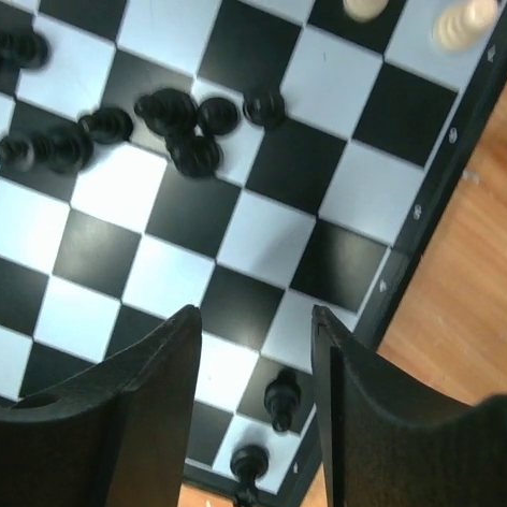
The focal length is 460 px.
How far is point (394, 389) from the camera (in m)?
0.080
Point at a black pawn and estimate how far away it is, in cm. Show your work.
Pixel: (219, 115)
Edge pixels: (198, 116), (238, 116)
Apparent size = 238 - 198 = 40 px
True size ≈ 1.5 cm
Depth = focal length * true size / apparent size = 460 * 1.5 / 40 = 17.2 cm
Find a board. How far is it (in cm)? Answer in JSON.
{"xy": [4, 273], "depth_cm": 19.4}
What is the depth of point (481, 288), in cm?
20.6
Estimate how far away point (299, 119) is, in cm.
17.6
